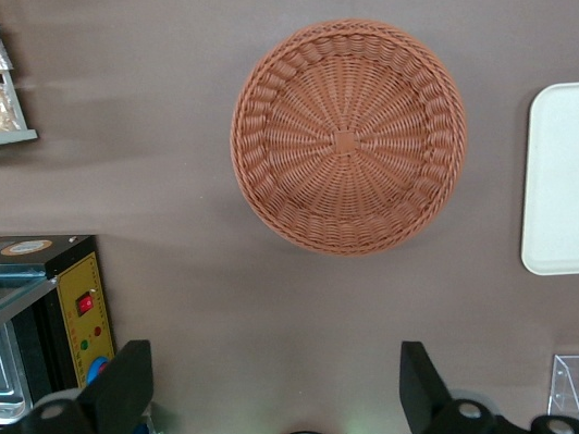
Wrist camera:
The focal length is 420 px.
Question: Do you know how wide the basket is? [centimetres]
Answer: 28.9

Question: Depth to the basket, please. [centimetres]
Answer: 56.4

